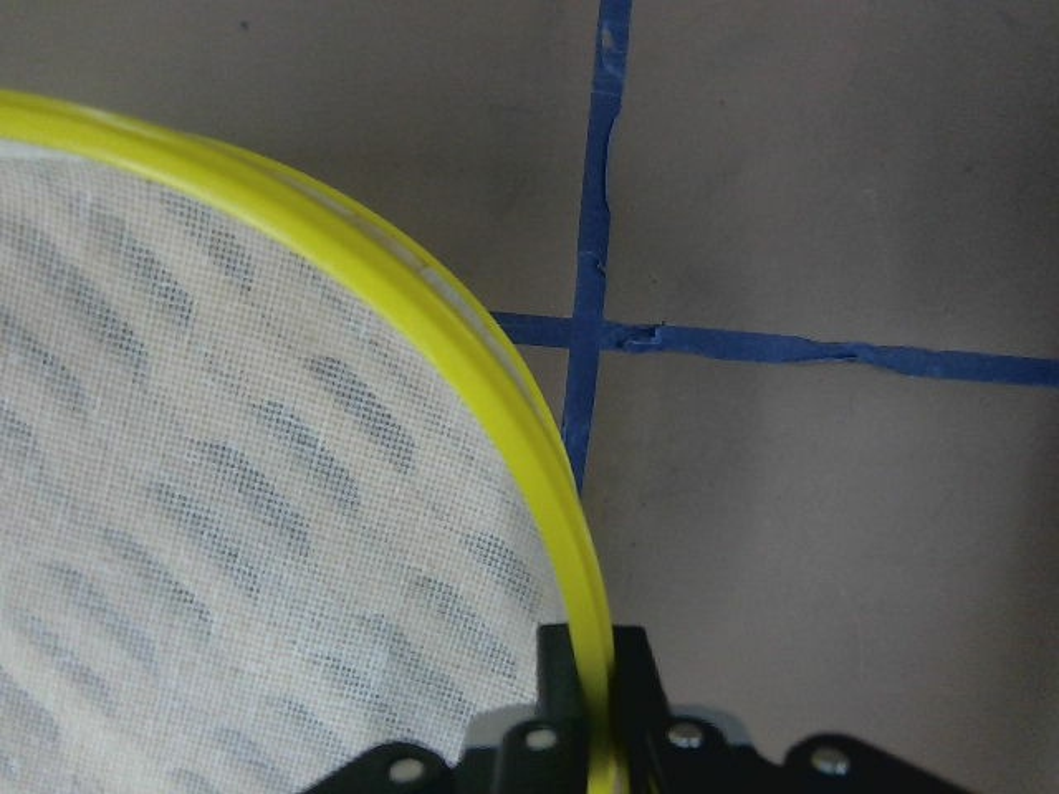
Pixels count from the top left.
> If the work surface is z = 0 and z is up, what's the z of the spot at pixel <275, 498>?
It's 9.4 cm up.
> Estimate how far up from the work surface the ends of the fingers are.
The tips are 10.6 cm up.
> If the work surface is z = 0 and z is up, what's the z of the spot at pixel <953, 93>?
Its height is 0.0 cm.
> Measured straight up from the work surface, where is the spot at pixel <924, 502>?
Its height is 0.0 cm.
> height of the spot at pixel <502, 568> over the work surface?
It's 10.4 cm up.
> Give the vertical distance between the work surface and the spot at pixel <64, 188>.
It's 9.8 cm up.
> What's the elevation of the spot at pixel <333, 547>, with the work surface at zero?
Its height is 9.5 cm.
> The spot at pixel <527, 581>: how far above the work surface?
It's 10.5 cm up.
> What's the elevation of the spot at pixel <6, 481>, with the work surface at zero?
Its height is 8.8 cm.
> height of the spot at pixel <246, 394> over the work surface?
Its height is 9.5 cm.
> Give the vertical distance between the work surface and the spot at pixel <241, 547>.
It's 9.3 cm up.
